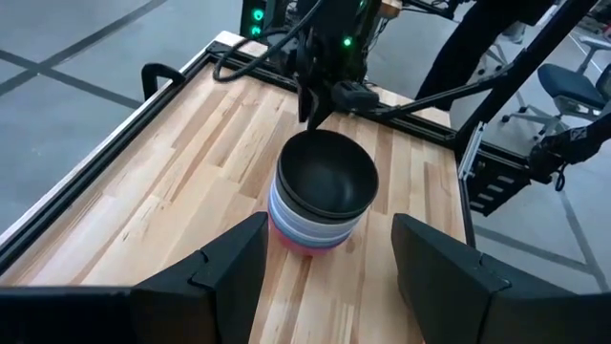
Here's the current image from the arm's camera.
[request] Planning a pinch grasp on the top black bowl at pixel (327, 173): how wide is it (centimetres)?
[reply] 13.9
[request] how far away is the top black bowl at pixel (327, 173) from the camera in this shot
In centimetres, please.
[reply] 44.5
